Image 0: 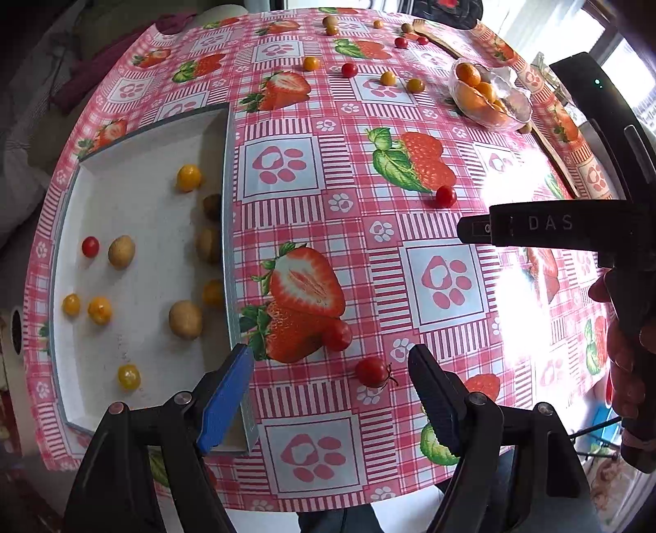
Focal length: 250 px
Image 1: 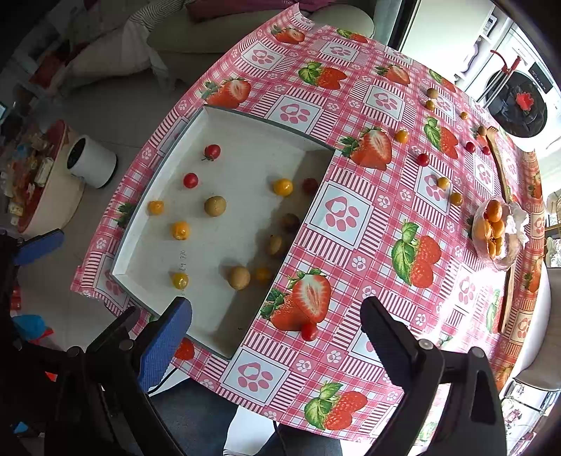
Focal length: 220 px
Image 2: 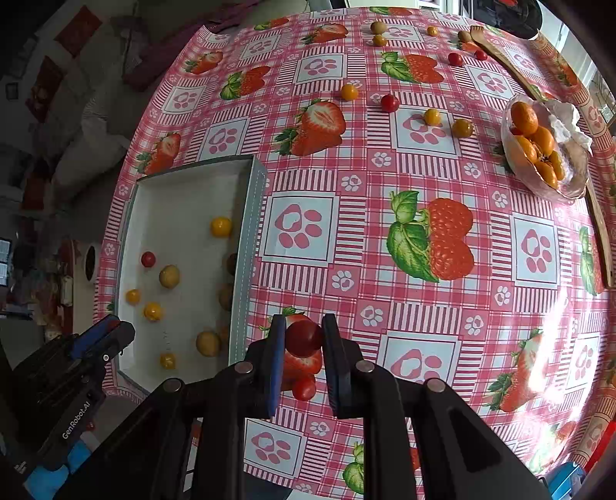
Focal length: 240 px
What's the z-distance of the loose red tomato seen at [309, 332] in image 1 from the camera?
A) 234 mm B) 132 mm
A) 234 mm
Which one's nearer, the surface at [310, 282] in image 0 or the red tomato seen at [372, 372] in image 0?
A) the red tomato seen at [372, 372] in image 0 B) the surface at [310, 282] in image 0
A) the red tomato seen at [372, 372] in image 0
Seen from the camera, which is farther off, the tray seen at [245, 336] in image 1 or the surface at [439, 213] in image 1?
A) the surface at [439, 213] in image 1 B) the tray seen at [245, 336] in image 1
A) the surface at [439, 213] in image 1
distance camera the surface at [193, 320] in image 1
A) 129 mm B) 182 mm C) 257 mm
C) 257 mm
